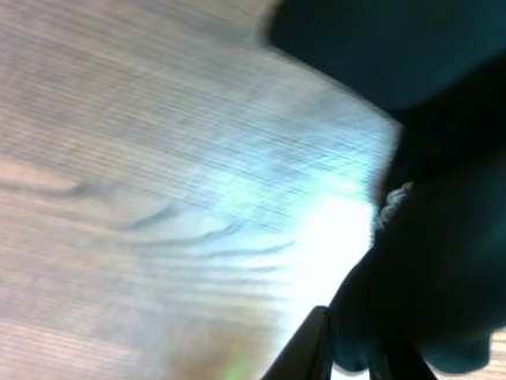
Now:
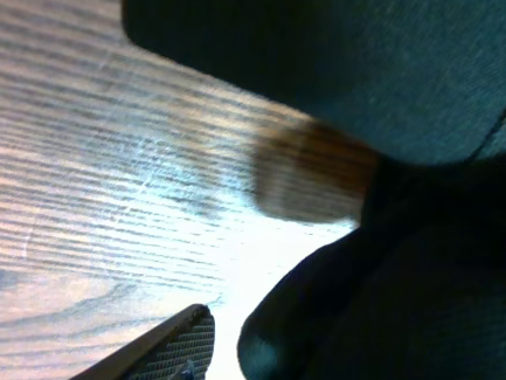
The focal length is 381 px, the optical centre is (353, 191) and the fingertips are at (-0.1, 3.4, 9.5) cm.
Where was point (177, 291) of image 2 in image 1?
[267, 234]
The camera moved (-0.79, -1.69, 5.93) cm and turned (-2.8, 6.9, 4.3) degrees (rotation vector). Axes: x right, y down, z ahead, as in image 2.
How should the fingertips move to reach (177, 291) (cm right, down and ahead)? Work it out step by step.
In image 1: (267, 234)
Lens distortion: small
Without the rotation = (267, 234) rotated by (2.8, -6.9, -4.3) degrees = (221, 225)
Shift in y = 225 − 291 = -66 px
Pixels from centre = 225 − 191 = 34 px
Depth = (focal length × move down − pixels from centre × move ahead) ÷ shift = (381 × (-1.69) − 34 × 5.93) ÷ (-66) = (-643.89 − 201.62) ÷ (-66) = -845.51 ÷ (-66) = 12.8 cm
Right of the camera = (x − centre x) × depth ÷ focal length = (177 − 353) × 12.8 ÷ 381 = -5.9 cm
Down from the camera = (y − centre y) × depth ÷ focal length = (291 − 191) × 12.8 ÷ 381 = 3.4 cm
Offset = (right, down, depth) − fingertips = (-5.9, 3.4, 12.8) − (-0.1, 3.4, 9.5) = (-5.8, 0.0, 3.3) cm
Between the fingers? no
